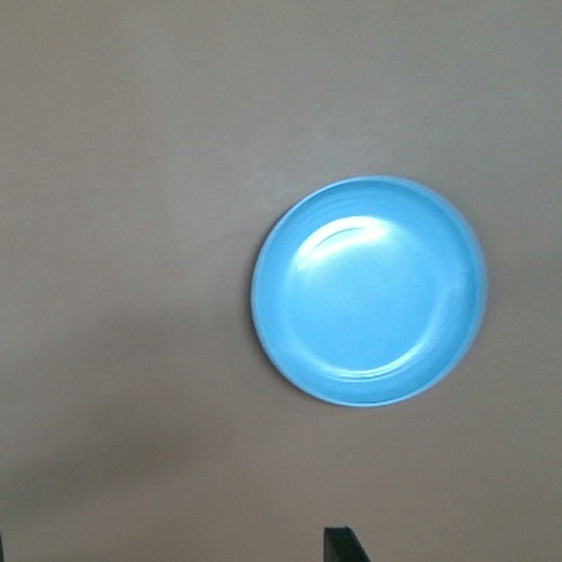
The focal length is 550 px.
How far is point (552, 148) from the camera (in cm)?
46.9
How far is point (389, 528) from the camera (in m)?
0.52
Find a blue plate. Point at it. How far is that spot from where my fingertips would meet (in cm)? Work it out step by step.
Where the fingertips would meet: pixel (165, 537), depth ~ 16.4 cm
Blue plate: pixel (368, 288), depth ~ 48.3 cm
Forward = object depth - fingertip depth = 48.3 - 16.4 = 31.9 cm
Right of the fingertips ~ 16.0 cm
Down from the fingertips ~ -10.5 cm
Distance = sqrt(forward**2 + right**2 + down**2) = sqrt(31.9**2 + 16.0**2 + (-10.5)**2) = 37.2 cm
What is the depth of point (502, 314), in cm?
49.0
